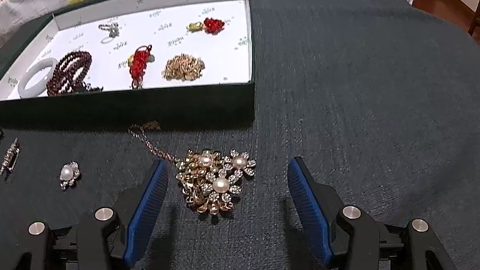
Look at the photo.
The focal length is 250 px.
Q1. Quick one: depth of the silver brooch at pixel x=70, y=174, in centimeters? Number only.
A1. 15.2

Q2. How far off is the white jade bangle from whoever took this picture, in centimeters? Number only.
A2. 23.0

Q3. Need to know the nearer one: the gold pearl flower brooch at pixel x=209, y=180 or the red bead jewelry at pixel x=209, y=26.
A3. gold pearl flower brooch

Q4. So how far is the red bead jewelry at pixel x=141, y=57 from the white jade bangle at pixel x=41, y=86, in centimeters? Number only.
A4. 13.7

